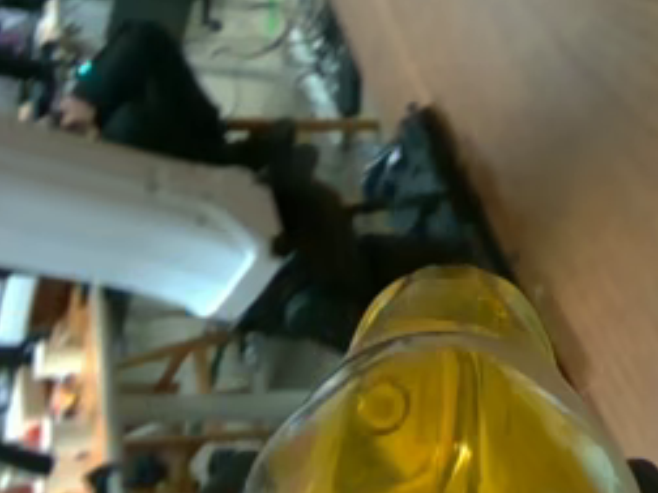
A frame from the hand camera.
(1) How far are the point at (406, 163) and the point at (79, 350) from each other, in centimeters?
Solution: Roughly 158.9 centimeters.
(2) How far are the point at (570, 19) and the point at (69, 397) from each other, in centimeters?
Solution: Roughly 173.2 centimeters.
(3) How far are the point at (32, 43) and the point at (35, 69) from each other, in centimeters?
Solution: Roughly 30.9 centimeters.
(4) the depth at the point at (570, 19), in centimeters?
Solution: The camera is 48.8 centimeters from the point at (570, 19).
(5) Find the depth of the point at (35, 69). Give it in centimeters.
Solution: Depth: 298.2 centimeters.
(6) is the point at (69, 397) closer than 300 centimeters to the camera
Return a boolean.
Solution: True
